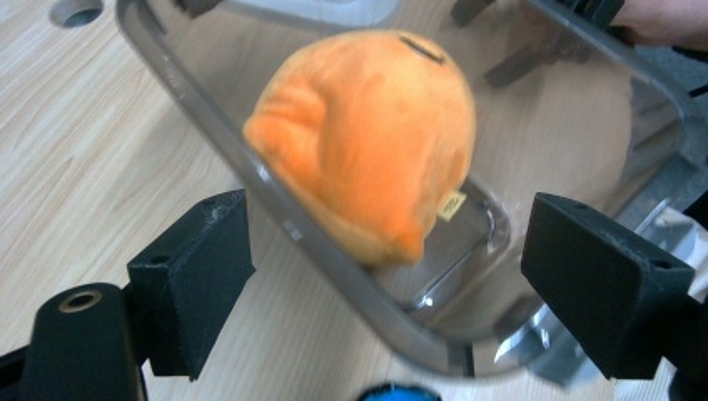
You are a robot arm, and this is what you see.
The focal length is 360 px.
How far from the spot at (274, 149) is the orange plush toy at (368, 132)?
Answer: About 4.8 cm
